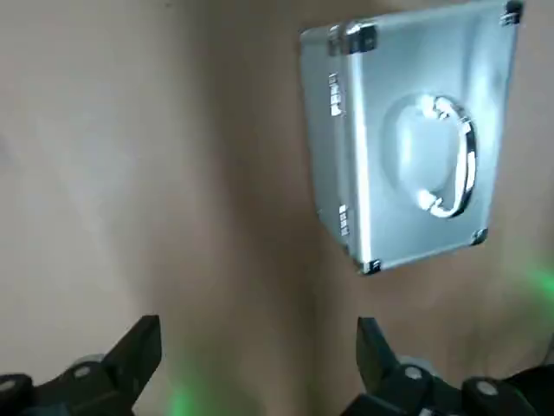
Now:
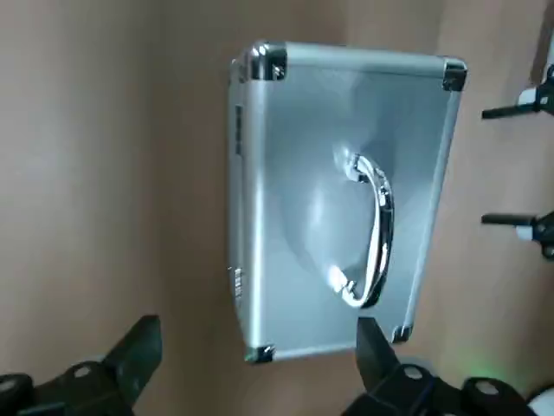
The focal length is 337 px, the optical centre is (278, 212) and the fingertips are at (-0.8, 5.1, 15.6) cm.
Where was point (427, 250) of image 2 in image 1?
[497, 164]
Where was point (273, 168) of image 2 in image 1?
[371, 120]
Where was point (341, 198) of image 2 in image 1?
[424, 133]
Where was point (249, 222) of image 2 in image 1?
[355, 166]
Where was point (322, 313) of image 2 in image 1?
[415, 228]
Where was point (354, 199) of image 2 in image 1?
[434, 133]
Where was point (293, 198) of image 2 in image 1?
[388, 141]
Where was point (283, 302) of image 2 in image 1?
[385, 225]
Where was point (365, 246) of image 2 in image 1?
[446, 169]
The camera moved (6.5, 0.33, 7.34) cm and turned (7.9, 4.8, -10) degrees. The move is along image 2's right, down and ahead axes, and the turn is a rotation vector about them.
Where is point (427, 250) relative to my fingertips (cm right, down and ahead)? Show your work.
Same point in image 1: (497, 164)
Lens distortion: small
With the camera's turn undone = (497, 164) rotated by (-7.9, -4.8, 10) degrees = (459, 246)
Parallax in x = 459 - 427 = 32 px
Pixels from centre = 459 - 278 = 181 px
Depth = (focal length * move right - pixels from centre * move ahead) / parallax = (337 * 6.5 - 181 * 7.34) / 32 = (2190.5 - 1328.54) / 32 = 861.96 / 32 = 26.9 cm
Right of the camera = (x - centre x) * depth / focal length = (427 - 278) * 26.9 / 337 = 11.9 cm
Down from the camera = (y - centre y) * depth / focal length = (250 - 212) * 26.9 / 337 = 3.0 cm
Offset = (right, down, depth) - fingertips = (11.9, 3.0, 26.9) - (-0.8, 5.1, 15.6) = (12.7, -2.1, 11.3) cm
Between the fingers? no
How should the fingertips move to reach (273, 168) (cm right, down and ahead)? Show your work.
Same point in image 1: (371, 120)
Lens distortion: small
With the camera's turn undone = (371, 120) rotated by (-7.9, -4.8, 10) degrees = (349, 184)
Parallax in x = 349 - 273 = 76 px
Pixels from centre = 349 - 278 = 71 px
Depth = (focal length * move right - pixels from centre * move ahead) / parallax = (337 * 6.5 - 71 * 7.34) / 76 = (2190.5 - 521.14) / 76 = 1669.36 / 76 = 22.0 cm
Right of the camera = (x - centre x) * depth / focal length = (273 - 278) * 22.0 / 337 = -0.3 cm
Down from the camera = (y - centre y) * depth / focal length = (168 - 212) * 22.0 / 337 = -2.9 cm
Offset = (right, down, depth) - fingertips = (-0.3, -2.9, 22.0) - (-0.8, 5.1, 15.6) = (0.5, -8.0, 6.4) cm
Between the fingers? no
